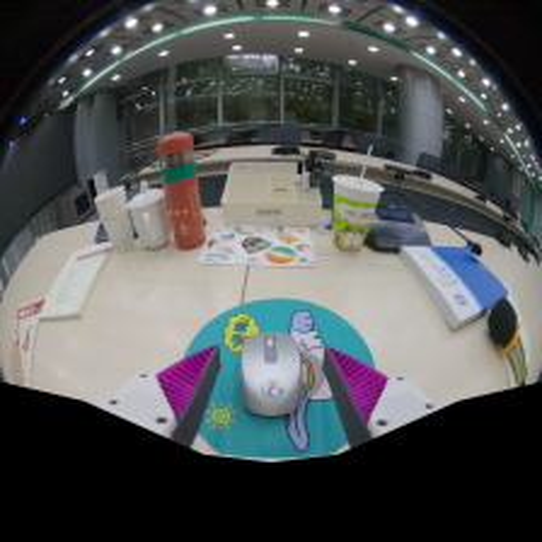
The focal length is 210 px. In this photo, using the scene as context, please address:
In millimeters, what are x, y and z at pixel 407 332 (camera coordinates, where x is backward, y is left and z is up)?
(-241, -191, -87)

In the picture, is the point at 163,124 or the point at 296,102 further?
the point at 296,102

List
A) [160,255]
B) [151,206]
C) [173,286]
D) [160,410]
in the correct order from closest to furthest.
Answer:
[160,410] → [173,286] → [151,206] → [160,255]

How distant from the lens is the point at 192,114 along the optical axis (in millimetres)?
3597

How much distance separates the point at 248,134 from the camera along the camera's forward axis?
2.25 meters

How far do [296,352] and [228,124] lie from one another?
512.8 cm

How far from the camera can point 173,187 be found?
12.53 inches

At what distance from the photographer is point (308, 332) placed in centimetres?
24.8

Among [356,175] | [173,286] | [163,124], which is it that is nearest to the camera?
[173,286]

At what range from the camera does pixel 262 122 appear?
3937 millimetres

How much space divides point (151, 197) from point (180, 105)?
16.778ft

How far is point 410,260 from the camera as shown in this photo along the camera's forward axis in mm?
351

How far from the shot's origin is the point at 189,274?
0.34m

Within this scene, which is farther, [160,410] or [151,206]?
[151,206]

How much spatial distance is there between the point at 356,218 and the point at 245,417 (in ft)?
1.07

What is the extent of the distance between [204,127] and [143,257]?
4893 mm

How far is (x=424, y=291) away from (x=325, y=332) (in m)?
0.22

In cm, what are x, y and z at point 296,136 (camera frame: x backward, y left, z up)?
(-223.2, -31.0, 165.2)

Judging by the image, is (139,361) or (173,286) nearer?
(139,361)

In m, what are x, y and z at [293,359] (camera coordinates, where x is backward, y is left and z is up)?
(-0.186, -0.021, -0.083)

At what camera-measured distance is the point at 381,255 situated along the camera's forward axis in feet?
1.28

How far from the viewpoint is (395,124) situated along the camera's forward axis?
12.407ft

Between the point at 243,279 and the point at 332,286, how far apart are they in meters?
0.14
